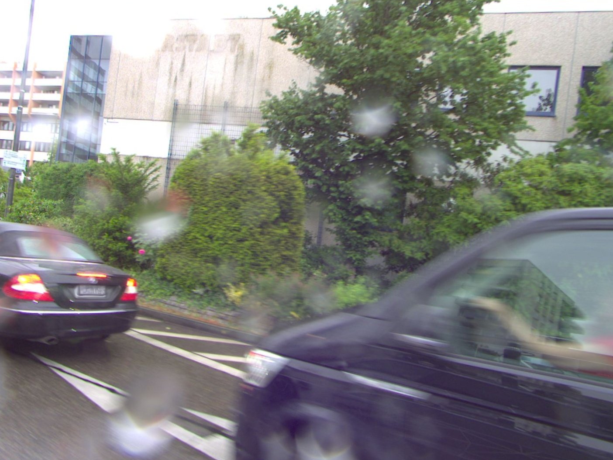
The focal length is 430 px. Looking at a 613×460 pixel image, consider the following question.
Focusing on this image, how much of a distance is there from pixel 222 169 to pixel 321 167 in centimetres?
616

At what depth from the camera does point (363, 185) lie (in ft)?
44.3

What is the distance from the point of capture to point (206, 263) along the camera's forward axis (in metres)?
8.46

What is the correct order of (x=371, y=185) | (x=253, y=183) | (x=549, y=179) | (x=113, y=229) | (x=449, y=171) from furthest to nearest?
1. (x=371, y=185)
2. (x=449, y=171)
3. (x=549, y=179)
4. (x=113, y=229)
5. (x=253, y=183)

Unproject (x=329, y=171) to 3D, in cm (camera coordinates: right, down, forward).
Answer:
(72, -188, 1468)

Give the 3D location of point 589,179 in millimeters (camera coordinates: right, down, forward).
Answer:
(6822, -1171, 11223)

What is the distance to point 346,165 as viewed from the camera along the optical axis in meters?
13.4

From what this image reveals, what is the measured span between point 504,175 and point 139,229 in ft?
37.9

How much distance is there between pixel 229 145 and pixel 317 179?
6.00m

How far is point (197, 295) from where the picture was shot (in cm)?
852

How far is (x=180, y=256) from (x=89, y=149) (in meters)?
28.2

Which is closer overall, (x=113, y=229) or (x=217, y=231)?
(x=217, y=231)

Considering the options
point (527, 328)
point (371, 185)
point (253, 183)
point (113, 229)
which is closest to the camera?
point (527, 328)

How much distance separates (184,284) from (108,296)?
385cm

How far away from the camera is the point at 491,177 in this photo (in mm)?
14907

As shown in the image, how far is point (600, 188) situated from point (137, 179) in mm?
11405

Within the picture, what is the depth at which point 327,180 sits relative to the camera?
14.0 m

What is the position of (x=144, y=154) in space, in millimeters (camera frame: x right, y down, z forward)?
(-7623, -3404, 19722)

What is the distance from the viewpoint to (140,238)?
9383mm

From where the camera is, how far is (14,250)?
4625 mm

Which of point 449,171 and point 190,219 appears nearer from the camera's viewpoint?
point 190,219

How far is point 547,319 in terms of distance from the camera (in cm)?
167

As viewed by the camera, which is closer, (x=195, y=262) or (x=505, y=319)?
(x=505, y=319)
